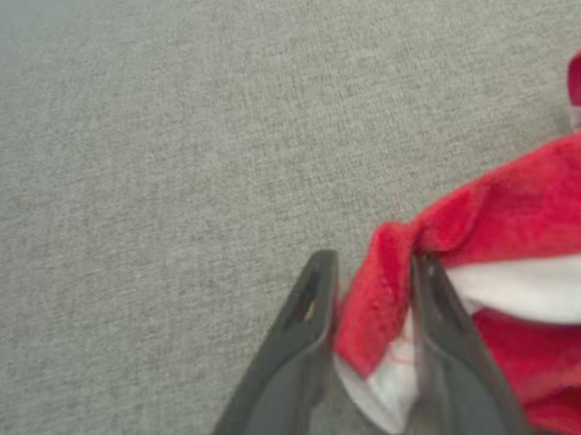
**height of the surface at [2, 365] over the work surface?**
0 in

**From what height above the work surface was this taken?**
4 in

